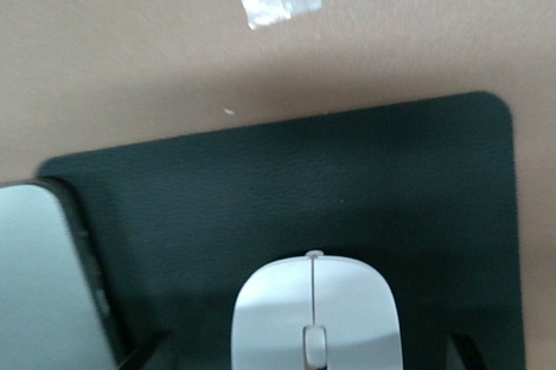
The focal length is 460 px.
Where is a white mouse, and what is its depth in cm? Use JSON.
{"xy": [318, 365], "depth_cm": 15.1}
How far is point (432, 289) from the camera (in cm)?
16.5
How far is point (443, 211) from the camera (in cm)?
15.7
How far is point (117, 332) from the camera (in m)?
0.17
